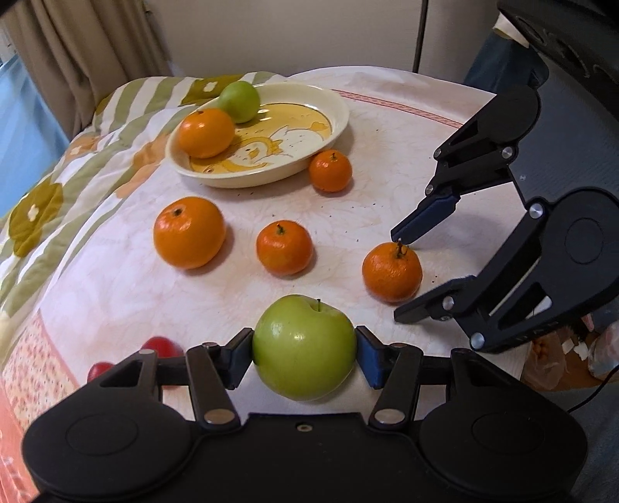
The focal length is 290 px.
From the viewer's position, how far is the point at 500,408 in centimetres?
5.5

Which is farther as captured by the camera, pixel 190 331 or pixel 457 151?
pixel 190 331

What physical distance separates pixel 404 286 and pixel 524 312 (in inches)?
3.17

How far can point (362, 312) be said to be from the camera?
184 mm

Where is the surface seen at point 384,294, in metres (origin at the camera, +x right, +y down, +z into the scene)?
(0.048, 0.016, 0.172)

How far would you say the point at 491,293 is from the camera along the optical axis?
10.9 centimetres

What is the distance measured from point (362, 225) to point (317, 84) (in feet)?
0.931

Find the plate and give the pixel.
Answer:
[336,115]

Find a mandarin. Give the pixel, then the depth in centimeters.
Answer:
(391, 272), 16.6 centimeters

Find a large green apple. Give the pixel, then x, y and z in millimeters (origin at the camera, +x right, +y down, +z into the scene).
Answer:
(304,348), at (-1, 34, 120)

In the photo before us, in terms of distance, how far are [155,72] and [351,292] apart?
1.511m

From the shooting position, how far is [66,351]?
0.185 meters

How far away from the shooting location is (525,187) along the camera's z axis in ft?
0.321

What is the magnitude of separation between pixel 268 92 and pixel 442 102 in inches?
8.97

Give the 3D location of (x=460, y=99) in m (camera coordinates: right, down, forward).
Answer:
(0.196, -0.215, 0.282)

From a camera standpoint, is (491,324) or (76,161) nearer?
(491,324)

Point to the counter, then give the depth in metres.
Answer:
(387,128), 0.292 metres

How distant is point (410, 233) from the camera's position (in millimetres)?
183

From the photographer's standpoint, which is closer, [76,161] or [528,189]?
[528,189]

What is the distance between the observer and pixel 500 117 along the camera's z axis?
0.116m

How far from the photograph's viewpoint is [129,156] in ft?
2.044

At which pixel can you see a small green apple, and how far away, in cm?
[240, 101], 28.2 cm
